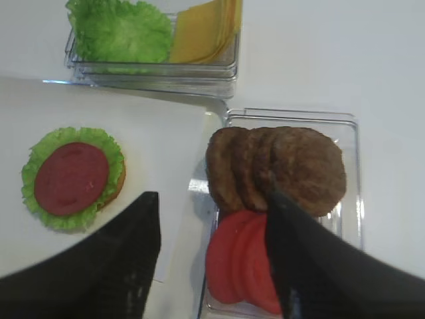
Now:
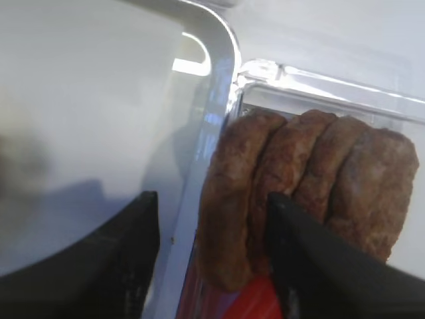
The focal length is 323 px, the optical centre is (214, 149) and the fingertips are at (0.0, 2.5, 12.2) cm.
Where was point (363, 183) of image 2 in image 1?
[282, 143]
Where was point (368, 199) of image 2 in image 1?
[286, 150]
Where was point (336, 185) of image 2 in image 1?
[272, 148]
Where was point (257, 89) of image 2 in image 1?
[235, 119]
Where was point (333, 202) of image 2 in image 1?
[270, 155]
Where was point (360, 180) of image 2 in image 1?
[280, 142]
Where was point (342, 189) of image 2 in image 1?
[273, 148]
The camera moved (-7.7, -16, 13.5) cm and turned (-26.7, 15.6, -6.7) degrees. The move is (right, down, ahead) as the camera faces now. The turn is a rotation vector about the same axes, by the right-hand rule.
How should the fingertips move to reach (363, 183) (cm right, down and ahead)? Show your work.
Same point in image 1: (282, 143)
Lens distortion: small
Without the rotation = (282, 143) rotated by (26.7, -15.6, 6.7) degrees = (204, -16)
Shift in y = -16 - 183 = -199 px
Pixels from centre = -16 - 149 = -165 px
Depth = (focal length * move down - pixels from centre * move ahead) / shift = (323 * (-16) - (-165) * 13.5) / (-199) = (-5168 - (-2227.5)) / (-199) = -2940.5 / (-199) = 14.8 cm
Right of the camera = (x - centre x) * depth / focal length = (363 - 214) * 14.8 / 323 = 6.8 cm
Down from the camera = (y - centre y) * depth / focal length = (183 - 149) * 14.8 / 323 = 1.6 cm
From the fingertips = (right, down, depth) - fingertips = (6.8, 1.6, 14.8) - (0.0, 2.5, 12.2) = (6.8, -0.9, 2.6) cm
Between the fingers? no
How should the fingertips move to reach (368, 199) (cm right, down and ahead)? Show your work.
Same point in image 1: (286, 150)
Lens distortion: small
Without the rotation = (286, 150) rotated by (26.7, -15.6, 6.7) degrees = (207, -7)
Shift in y = -7 - 199 = -206 px
Pixels from centre = -7 - 149 = -156 px
Depth = (focal length * move down - pixels from centre * move ahead) / shift = (323 * (-16) - (-156) * 13.5) / (-206) = (-5168 - (-2106)) / (-206) = -3062 / (-206) = 14.9 cm
Right of the camera = (x - centre x) * depth / focal length = (368 - 214) * 14.9 / 323 = 7.1 cm
Down from the camera = (y - centre y) * depth / focal length = (199 - 149) * 14.9 / 323 = 2.3 cm
From the fingertips = (right, down, depth) - fingertips = (7.1, 2.3, 14.9) - (0.0, 2.5, 12.2) = (7.1, -0.2, 2.7) cm
Between the fingers? no
